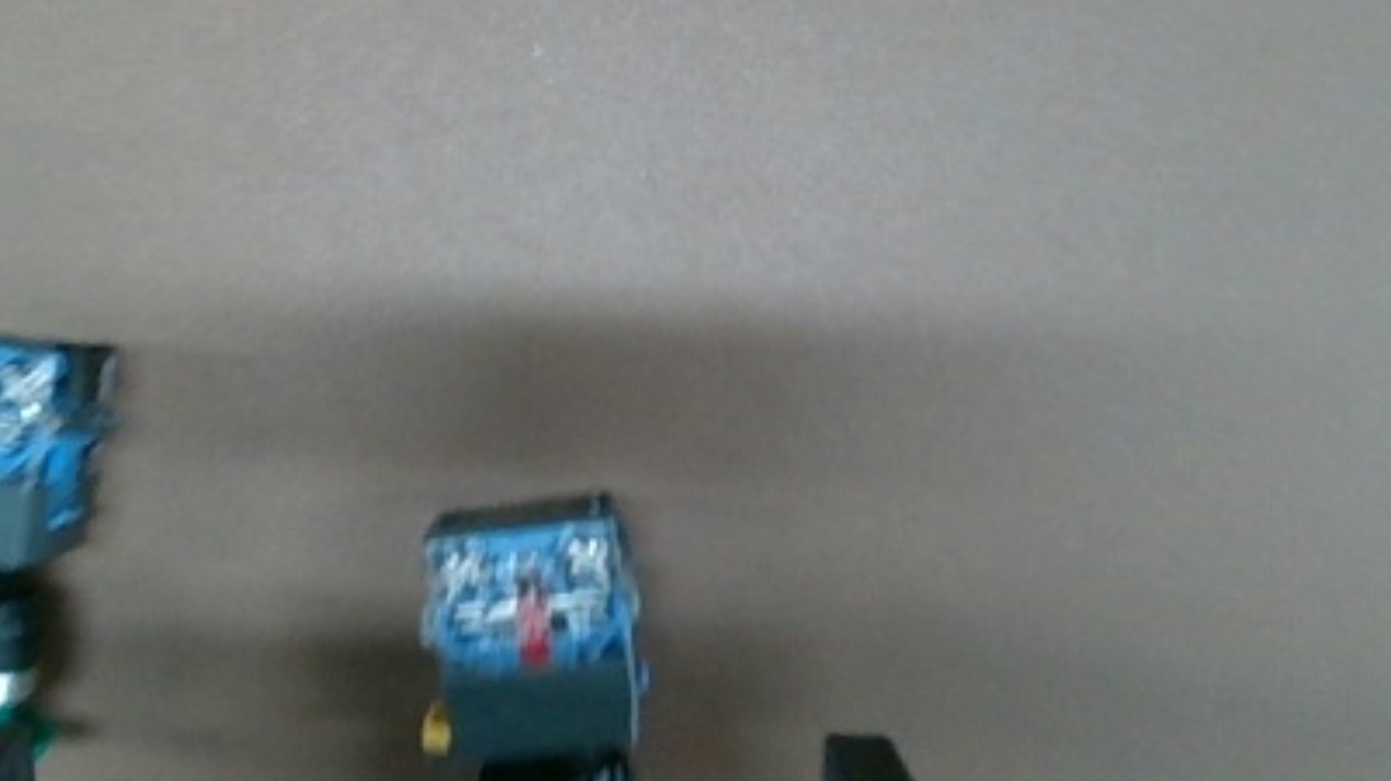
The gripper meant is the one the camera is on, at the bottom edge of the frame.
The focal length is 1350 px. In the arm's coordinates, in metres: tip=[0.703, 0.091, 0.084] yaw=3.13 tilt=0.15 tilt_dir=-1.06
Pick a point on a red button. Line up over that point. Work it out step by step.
Red button: pixel (546, 744)
Spot straight below the gripper: (491, 640)
Gap right in the picture ~ 0.009 m
Gap up in the picture ~ -0.017 m
Picture right, in the arm's axes = (cos(yaw), sin(yaw)) = (cos(3.13), sin(3.13)) = (-1.000, 0.012)
Picture up, in the arm's axes = (-sin(yaw), cos(yaw)) = (-0.012, -1.000)
Move = gap right * picture right + gap up * picture up = 0.009 * (-1.000, 0.012) + (-0.017) * (-0.012, -1.000) = (-0.009, 0.017) m
New position = tip + move = (0.703, 0.091) + (-0.009, 0.017) = (0.694, 0.108) m
Length of the move = sqrt((-0.009)**2 + 0.017**2) = 0.019 m
Already lined up (within 0.02 m)? 0.019 < 0.02, so yes
